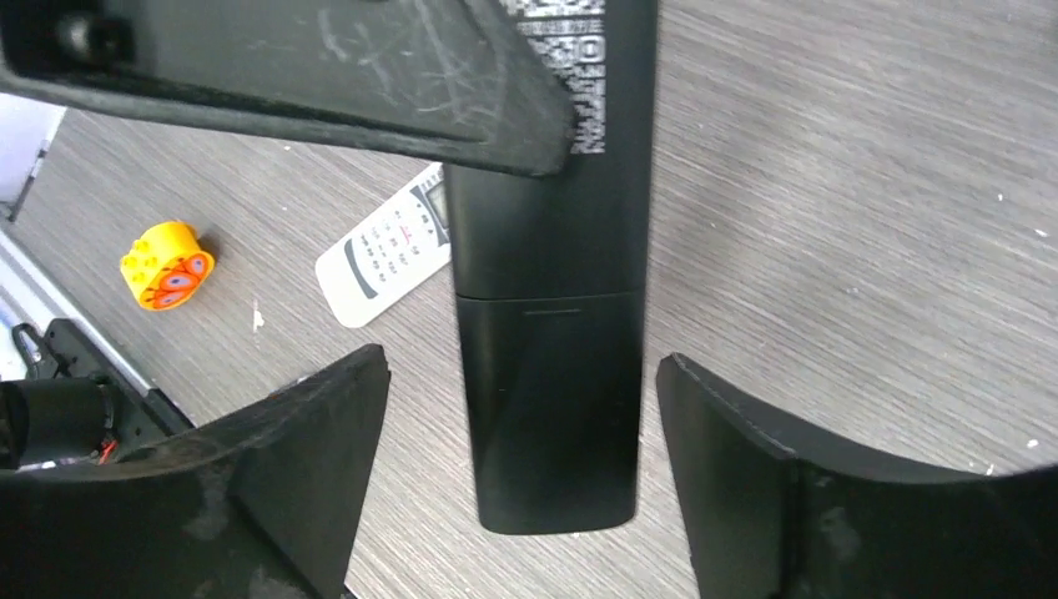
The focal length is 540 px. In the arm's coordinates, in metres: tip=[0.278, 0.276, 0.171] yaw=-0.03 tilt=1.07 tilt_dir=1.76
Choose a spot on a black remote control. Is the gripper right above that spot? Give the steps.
Black remote control: at (550, 374)
Where the gripper would land: (521, 362)
Error right in the image ≈ 0.020 m
Error up in the image ≈ -0.003 m
Image right, in the arm's axes = (cos(yaw), sin(yaw)) = (cos(-0.03), sin(-0.03)) = (1.000, -0.030)
Image up, in the arm's axes = (-sin(yaw), cos(yaw)) = (0.030, 1.000)
Move = error right · image right + error up · image up = 0.020 · (1.000, -0.030) + (-0.003) · (0.030, 1.000) = (0.020, -0.004) m
Goal = tip + move = (0.278, 0.276) + (0.020, -0.004) = (0.298, 0.272) m
Length of the move = √(0.020² + (-0.004)²) = 0.02040 m
Lined up (within 0.02 m)? 0.02040 ≥ 0.02, so no
